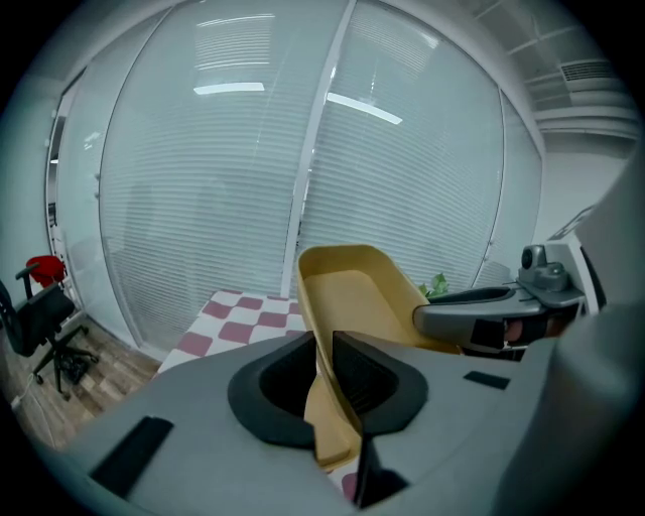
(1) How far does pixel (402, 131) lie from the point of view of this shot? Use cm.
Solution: approx. 42.9 centimetres
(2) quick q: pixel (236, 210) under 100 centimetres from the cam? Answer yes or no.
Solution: yes
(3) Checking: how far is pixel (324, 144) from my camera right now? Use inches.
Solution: approx. 16.8 inches
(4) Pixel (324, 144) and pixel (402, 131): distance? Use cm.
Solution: approx. 30.8 centimetres
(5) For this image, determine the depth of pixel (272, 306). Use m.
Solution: approx. 0.484 metres
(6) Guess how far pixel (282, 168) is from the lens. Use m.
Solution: approx. 0.434 metres
